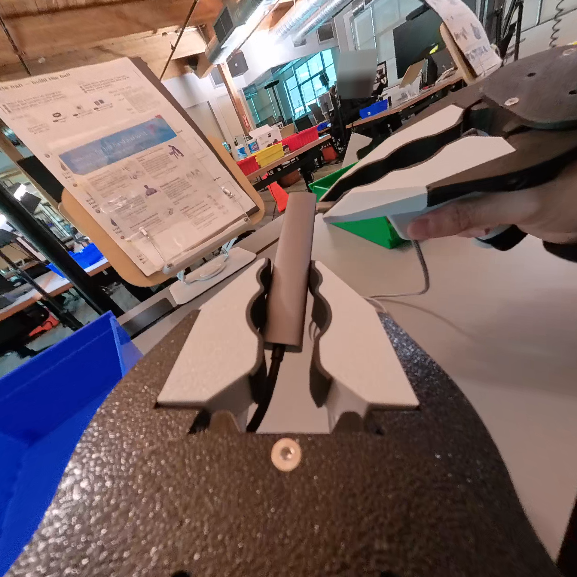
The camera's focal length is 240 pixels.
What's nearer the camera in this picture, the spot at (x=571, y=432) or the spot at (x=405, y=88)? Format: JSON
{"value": "spot at (x=571, y=432)"}
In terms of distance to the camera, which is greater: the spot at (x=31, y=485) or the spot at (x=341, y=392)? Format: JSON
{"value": "spot at (x=31, y=485)"}
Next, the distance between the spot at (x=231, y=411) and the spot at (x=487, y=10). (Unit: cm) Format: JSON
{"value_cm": 254.7}
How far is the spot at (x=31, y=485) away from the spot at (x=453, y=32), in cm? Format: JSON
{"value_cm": 152.9}
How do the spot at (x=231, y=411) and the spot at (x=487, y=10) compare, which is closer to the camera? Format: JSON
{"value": "spot at (x=231, y=411)"}
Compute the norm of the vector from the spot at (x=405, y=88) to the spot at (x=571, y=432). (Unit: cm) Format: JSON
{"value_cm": 406.0}
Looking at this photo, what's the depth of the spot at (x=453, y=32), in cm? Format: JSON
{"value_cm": 83.7}
